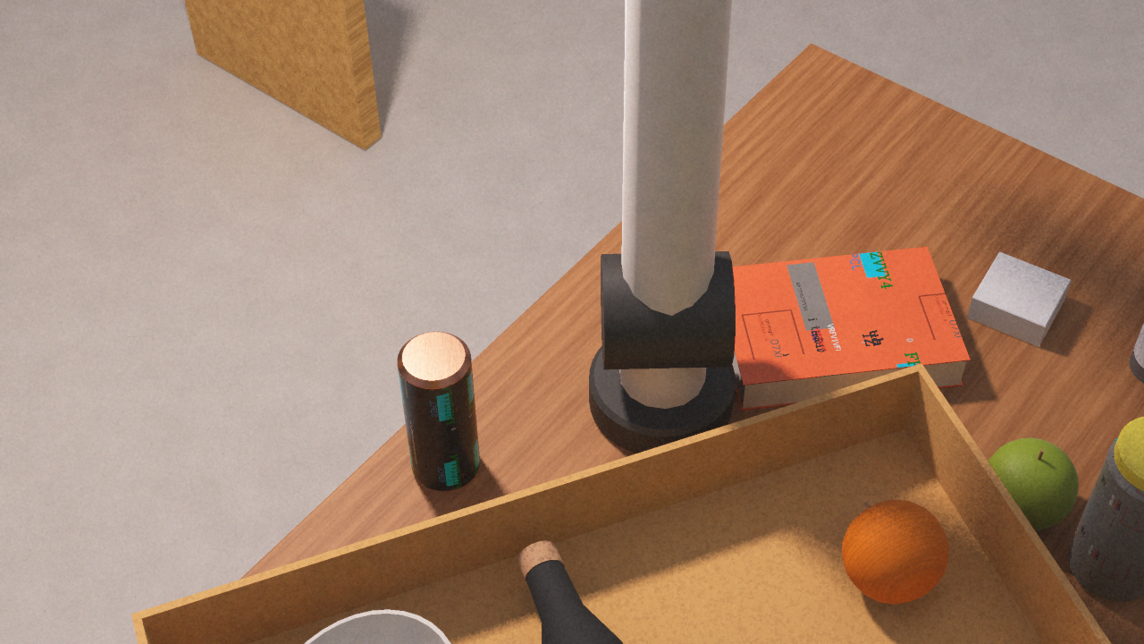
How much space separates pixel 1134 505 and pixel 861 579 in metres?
0.19

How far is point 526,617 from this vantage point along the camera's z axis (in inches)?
46.09

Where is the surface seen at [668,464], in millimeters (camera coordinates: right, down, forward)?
(71, 104, 1191)

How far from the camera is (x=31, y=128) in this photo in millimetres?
2474

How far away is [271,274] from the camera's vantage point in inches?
89.51

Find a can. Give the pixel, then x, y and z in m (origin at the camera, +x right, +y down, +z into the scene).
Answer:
(439,410), at (-0.095, 0.063, 1.166)

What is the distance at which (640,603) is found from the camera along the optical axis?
1.18 m

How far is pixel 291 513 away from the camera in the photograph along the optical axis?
6.596ft

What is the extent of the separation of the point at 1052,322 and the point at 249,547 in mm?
1047

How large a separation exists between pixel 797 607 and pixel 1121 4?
1.80 metres

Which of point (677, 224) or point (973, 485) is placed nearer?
point (677, 224)

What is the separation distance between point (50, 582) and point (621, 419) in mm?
994

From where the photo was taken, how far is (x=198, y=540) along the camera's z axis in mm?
1986

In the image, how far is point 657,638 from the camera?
1.16 meters

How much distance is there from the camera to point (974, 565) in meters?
1.20

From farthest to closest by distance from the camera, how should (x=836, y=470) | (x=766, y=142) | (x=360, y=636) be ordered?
1. (x=766, y=142)
2. (x=836, y=470)
3. (x=360, y=636)

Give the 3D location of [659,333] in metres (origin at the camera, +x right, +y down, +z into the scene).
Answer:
(0.063, 0.008, 1.177)

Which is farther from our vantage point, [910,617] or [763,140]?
[763,140]
